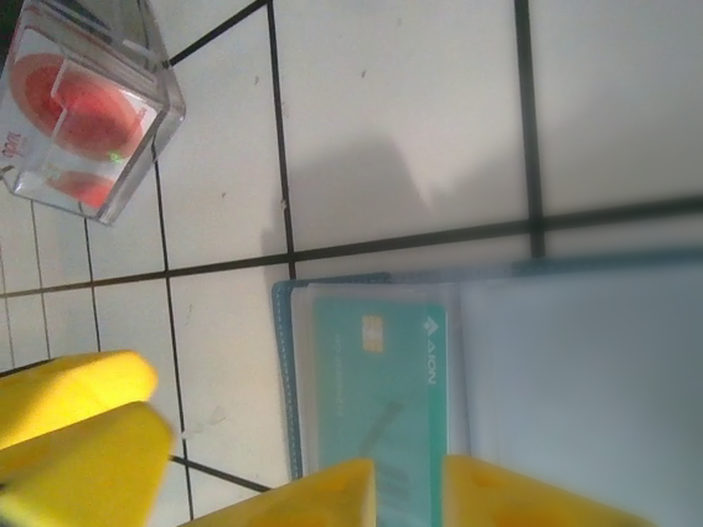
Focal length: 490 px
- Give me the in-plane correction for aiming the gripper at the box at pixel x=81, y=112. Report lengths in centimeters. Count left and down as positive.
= [14.8, -5.1]
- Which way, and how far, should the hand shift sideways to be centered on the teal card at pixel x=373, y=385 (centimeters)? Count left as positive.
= 0.9
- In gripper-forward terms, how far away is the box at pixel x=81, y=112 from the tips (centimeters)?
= 17.1
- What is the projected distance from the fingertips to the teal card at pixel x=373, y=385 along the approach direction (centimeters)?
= 5.7
